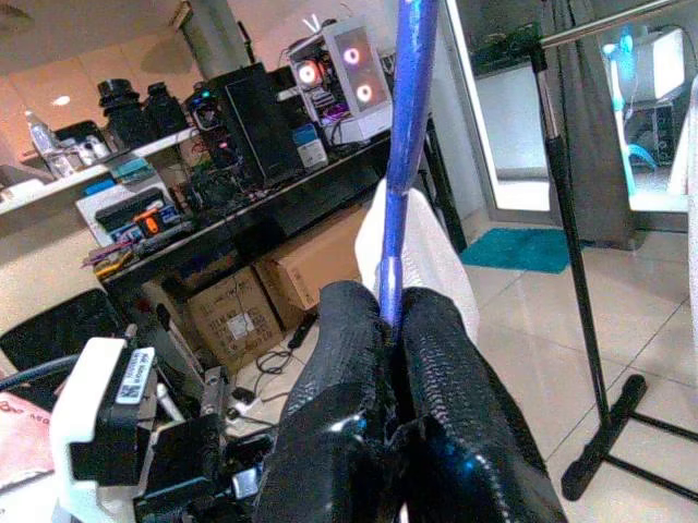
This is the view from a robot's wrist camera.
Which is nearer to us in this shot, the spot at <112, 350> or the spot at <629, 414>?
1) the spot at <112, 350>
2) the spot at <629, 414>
1

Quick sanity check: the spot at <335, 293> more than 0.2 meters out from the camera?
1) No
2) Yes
1

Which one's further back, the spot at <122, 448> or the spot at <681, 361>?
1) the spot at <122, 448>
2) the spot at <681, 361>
2

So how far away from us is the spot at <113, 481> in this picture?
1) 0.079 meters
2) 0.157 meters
2

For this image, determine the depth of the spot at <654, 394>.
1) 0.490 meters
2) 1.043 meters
2

